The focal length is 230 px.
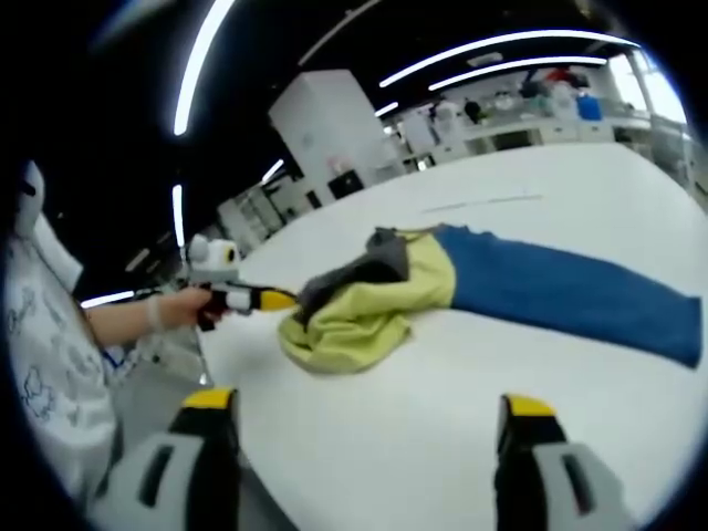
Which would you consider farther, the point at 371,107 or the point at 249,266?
the point at 371,107

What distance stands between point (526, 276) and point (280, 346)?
1.174 ft

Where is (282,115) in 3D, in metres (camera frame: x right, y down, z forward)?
(-1.224, -2.541, 2.653)

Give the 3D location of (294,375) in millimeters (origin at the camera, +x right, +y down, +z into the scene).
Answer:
(-90, 118, 277)

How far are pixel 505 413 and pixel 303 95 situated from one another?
3524 mm

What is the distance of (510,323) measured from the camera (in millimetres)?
185

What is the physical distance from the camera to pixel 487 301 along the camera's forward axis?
0.713ft

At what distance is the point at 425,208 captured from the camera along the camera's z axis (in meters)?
0.552

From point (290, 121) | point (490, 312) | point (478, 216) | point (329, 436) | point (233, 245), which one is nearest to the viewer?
point (329, 436)

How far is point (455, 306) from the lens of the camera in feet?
0.786

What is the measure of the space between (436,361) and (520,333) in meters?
0.083

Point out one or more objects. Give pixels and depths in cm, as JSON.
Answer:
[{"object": "garment", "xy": [354, 321], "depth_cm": 26.7}, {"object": "strip", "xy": [511, 199], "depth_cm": 37.6}]

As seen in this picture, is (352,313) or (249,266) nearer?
(352,313)

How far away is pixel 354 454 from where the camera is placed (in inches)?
6.13

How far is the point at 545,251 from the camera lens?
0.734 ft

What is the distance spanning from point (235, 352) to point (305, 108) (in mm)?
3280

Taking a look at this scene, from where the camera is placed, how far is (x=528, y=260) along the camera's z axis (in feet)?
0.754

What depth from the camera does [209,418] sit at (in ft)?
0.220
